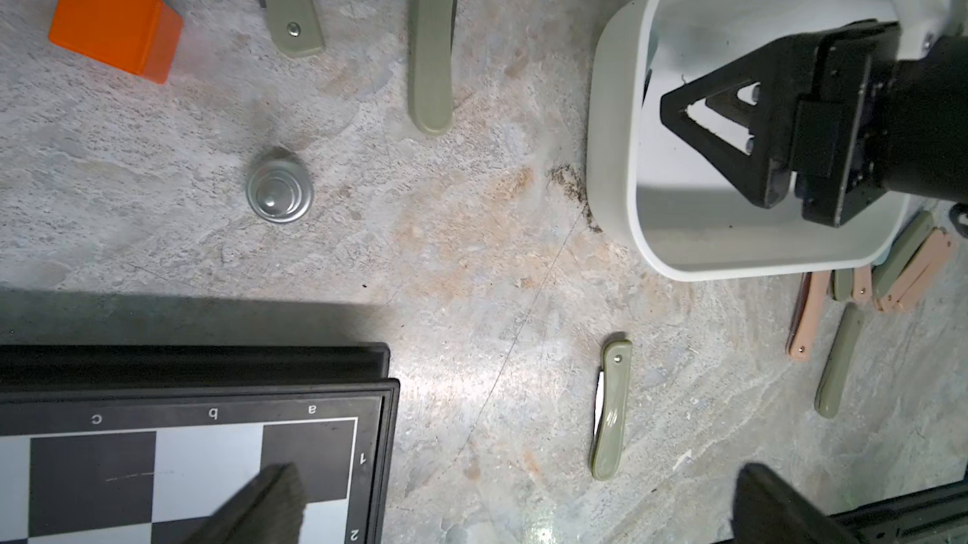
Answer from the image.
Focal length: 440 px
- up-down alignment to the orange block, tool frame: 8.0 cm up
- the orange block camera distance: 16.5 cm
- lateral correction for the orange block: left
